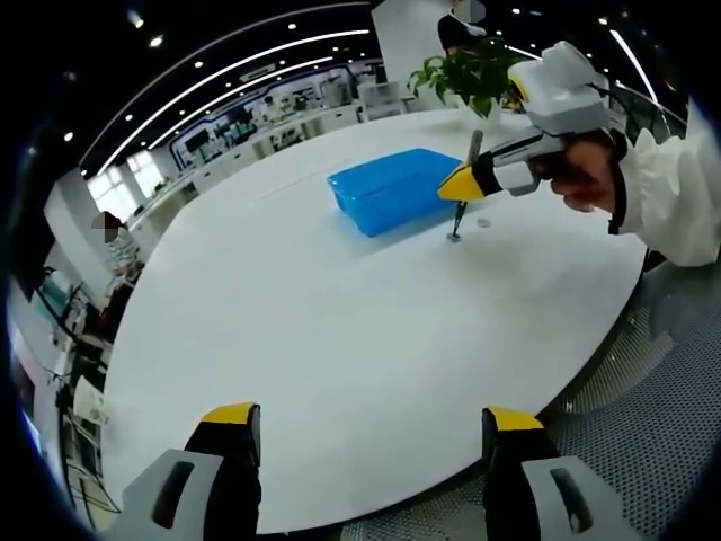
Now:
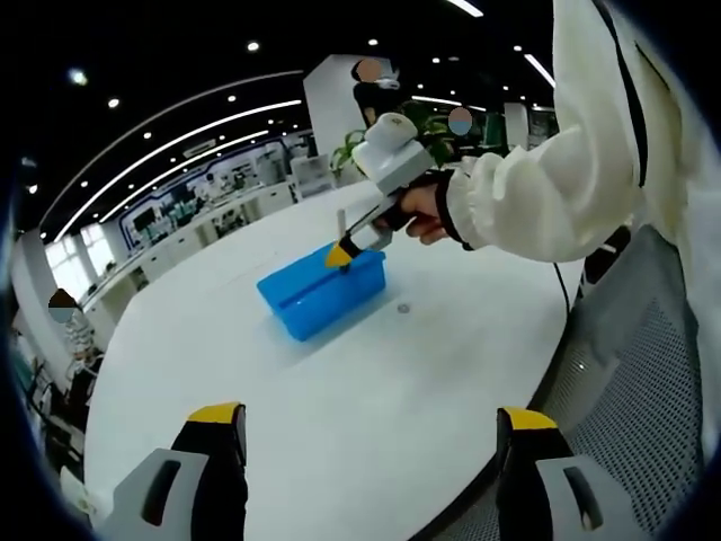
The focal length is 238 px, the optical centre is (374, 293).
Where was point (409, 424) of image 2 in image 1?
[482, 339]
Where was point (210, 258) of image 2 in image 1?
[270, 165]
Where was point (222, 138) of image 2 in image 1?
[282, 63]
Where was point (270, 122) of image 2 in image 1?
[335, 49]
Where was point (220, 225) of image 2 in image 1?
[279, 143]
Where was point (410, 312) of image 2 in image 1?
[490, 228]
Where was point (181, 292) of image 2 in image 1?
[237, 195]
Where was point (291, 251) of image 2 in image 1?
[361, 159]
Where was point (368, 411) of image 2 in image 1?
[440, 317]
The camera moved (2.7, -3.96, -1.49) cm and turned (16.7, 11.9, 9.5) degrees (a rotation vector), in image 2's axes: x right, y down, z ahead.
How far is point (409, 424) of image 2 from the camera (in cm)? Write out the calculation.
Match in image 1: (482, 339)
Lens distortion: too large to triangulate
Estimated depth ~ 18.3 cm
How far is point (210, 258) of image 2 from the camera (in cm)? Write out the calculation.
Match in image 1: (270, 165)
Lens distortion: too large to triangulate
Estimated depth ~ 68.4 cm
